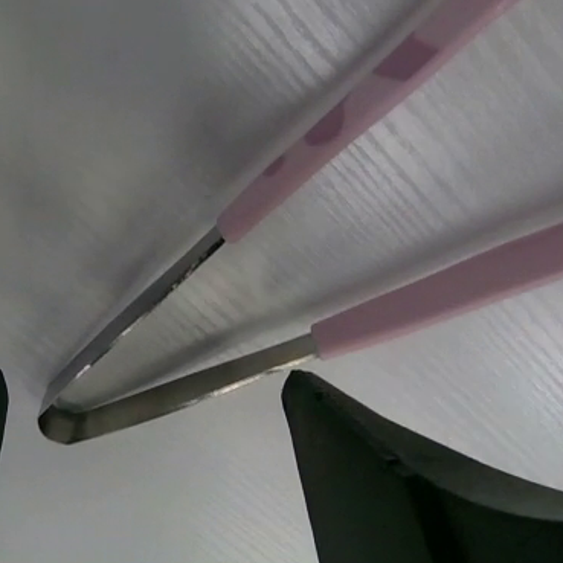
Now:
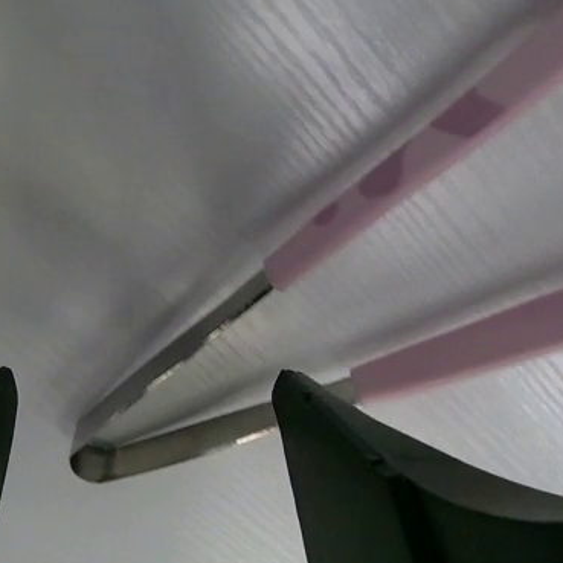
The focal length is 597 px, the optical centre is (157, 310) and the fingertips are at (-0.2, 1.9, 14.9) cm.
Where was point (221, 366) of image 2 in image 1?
[184, 326]
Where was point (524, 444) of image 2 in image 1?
[492, 403]
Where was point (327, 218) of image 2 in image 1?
[275, 170]
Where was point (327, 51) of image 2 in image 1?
[270, 3]
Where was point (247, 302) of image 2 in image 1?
[201, 256]
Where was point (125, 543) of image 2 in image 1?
[100, 507]
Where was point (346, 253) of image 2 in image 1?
[297, 205]
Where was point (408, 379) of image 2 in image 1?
[366, 332]
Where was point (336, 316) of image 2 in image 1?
[295, 272]
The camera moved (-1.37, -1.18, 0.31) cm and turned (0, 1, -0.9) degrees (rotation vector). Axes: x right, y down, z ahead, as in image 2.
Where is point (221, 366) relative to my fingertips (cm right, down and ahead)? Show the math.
Match in image 1: (184, 326)
Lens distortion: small
With the camera's turn undone = (184, 326) rotated by (0, -1, 0.9) degrees = (173, 326)
Disparity in x = 173 - 221 = -48 px
Pixels from centre = 173 - 157 = 16 px
Depth = (focal length * move right - pixels from centre * move ahead) / disparity = (597 * (-1.37) - 16 * 0.31) / (-48) = (-817.89 - 4.96) / (-48) = -822.85 / (-48) = 17.1 cm
Right of the camera = (x - centre x) * depth / focal length = (221 - 157) * 17.1 / 597 = 1.8 cm
Down from the camera = (y - centre y) * depth / focal length = (366 - 310) * 17.1 / 597 = 1.6 cm
From the fingertips = (right, down, depth) - fingertips = (1.8, 1.6, 17.1) - (-0.2, 1.9, 14.9) = (2.0, -0.3, 2.2) cm
Between the fingers? no
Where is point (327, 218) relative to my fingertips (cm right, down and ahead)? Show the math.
Match in image 1: (275, 170)
Lens distortion: small
With the camera's turn undone = (275, 170) rotated by (0, -1, 0.9) degrees = (266, 172)
Disparity in x = 266 - 327 = -61 px
Pixels from centre = 266 - 157 = 109 px
Depth = (focal length * move right - pixels from centre * move ahead) / disparity = (597 * (-1.37) - 109 * 0.31) / (-61) = (-817.89 - 33.79) / (-61) = -851.68 / (-61) = 14.0 cm
Right of the camera = (x - centre x) * depth / focal length = (327 - 157) * 14.0 / 597 = 4.0 cm
Down from the camera = (y - centre y) * depth / focal length = (218 - 310) * 14.0 / 597 = -2.2 cm
From the fingertips = (right, down, depth) - fingertips = (4.0, -2.2, 14.0) - (-0.2, 1.9, 14.9) = (4.2, -4.1, -0.9) cm
Between the fingers? no
